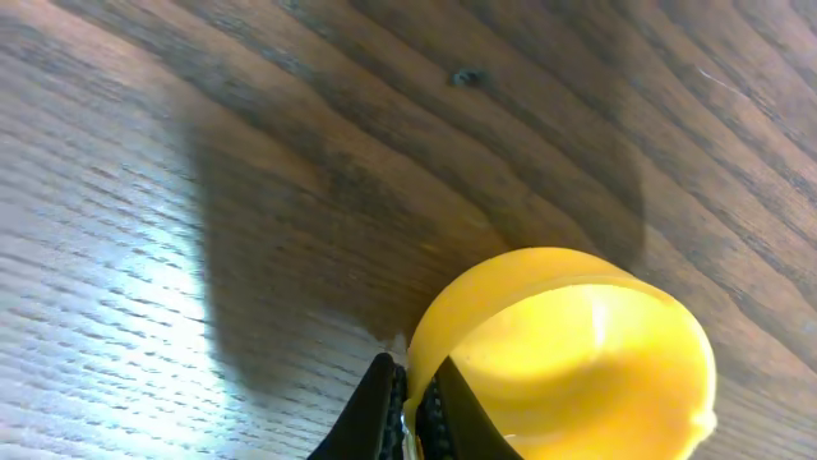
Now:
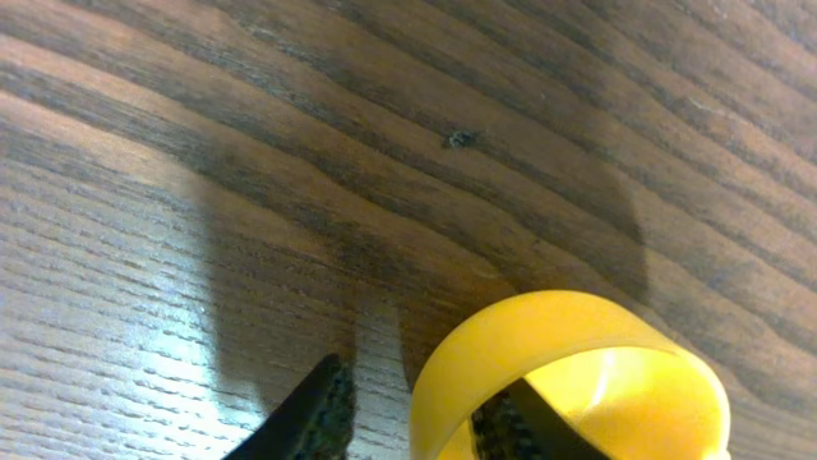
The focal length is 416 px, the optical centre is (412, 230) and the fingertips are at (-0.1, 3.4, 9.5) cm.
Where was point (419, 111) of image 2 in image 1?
[426, 42]
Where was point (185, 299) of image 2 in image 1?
[159, 217]
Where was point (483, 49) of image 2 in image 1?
out of view
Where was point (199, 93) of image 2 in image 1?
out of view
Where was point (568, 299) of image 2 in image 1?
[556, 254]
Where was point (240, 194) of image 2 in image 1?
[227, 109]
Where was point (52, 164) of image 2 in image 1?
[13, 47]
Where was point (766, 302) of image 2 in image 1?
[734, 277]
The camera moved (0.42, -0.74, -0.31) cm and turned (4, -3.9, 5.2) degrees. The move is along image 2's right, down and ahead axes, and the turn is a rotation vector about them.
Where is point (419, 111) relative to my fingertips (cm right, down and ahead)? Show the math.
In image 1: (426, 42)
Lens distortion: small
With the camera's turn undone = (426, 42) rotated by (-4, 3.9, -5.2) degrees = (438, 74)
Shift in y = 74 - 111 = -37 px
Pixels from centre = 74 - 230 = -156 px
Depth = (focal length * move down - pixels from centre * move ahead) / shift = (416 * (-0.74) - (-156) * (-0.31)) / (-37) = (-307.84 - 48.36) / (-37) = -356.2 / (-37) = 9.6 cm
Right of the camera = (x - centre x) * depth / focal length = (419 - 412) * 9.6 / 416 = 0.2 cm
Down from the camera = (y - centre y) * depth / focal length = (111 - 230) * 9.6 / 416 = -2.7 cm
From the fingertips = (right, down, depth) - fingertips = (0.2, -2.7, 9.6) - (-0.1, 3.4, 9.5) = (0.3, -6.1, 0.1) cm
Between the fingers? no
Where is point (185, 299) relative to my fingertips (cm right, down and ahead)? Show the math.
In image 1: (159, 217)
Lens distortion: small
With the camera's turn undone = (159, 217) rotated by (-4, 3.9, -5.2) degrees = (197, 267)
Shift in y = 267 - 299 = -32 px
Pixels from centre = 267 - 230 = 37 px
Depth = (focal length * move down - pixels from centre * move ahead) / shift = (416 * (-0.74) - 37 * (-0.31)) / (-32) = (-307.84 - (-11.47)) / (-32) = -296.37 / (-32) = 9.3 cm
Right of the camera = (x - centre x) * depth / focal length = (185 - 412) * 9.3 / 416 = -5.1 cm
Down from the camera = (y - centre y) * depth / focal length = (299 - 230) * 9.3 / 416 = 1.5 cm
From the fingertips = (right, down, depth) - fingertips = (-5.1, 1.5, 9.3) - (-0.1, 3.4, 9.5) = (-5.0, -1.9, -0.2) cm
Between the fingers? no
